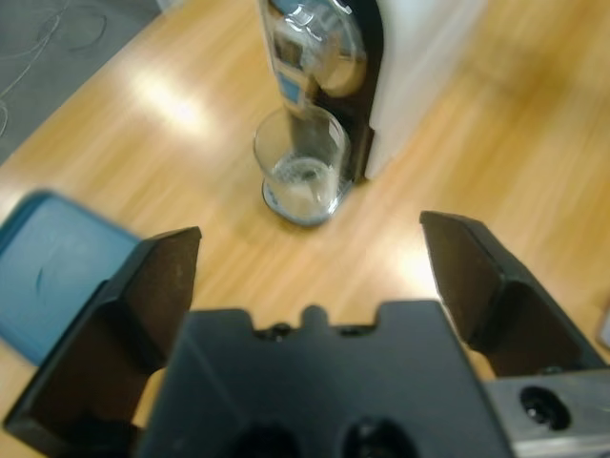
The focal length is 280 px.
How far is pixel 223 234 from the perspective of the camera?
0.320m

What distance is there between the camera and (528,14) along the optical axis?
383mm

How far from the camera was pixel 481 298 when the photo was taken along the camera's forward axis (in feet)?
0.264

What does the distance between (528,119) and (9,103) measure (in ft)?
7.069

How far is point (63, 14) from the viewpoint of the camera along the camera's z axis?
1524 millimetres

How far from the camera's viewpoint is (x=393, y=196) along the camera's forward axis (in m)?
0.322

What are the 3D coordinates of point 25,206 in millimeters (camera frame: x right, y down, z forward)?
(-345, -49, 333)

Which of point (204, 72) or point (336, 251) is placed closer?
point (336, 251)

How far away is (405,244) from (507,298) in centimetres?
23.9

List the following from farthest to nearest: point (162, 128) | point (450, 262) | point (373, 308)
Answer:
point (162, 128) > point (373, 308) > point (450, 262)

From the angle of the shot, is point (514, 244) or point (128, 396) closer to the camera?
point (128, 396)

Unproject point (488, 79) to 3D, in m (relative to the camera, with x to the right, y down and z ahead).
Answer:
(0.225, -0.213, 0.356)

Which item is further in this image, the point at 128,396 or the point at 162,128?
the point at 162,128

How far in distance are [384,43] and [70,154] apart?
40.8 centimetres

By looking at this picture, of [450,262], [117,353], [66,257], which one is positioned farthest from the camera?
[66,257]

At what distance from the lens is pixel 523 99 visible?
0.346 meters

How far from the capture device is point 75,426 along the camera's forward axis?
0.058 meters

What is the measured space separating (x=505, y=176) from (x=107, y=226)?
462 millimetres

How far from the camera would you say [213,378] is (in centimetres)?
4.6

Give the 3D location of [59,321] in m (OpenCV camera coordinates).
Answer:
(-0.272, 0.079, 0.301)

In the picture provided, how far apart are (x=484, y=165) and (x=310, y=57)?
259mm

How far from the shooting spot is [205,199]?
333 millimetres

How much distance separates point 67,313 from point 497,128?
533 millimetres
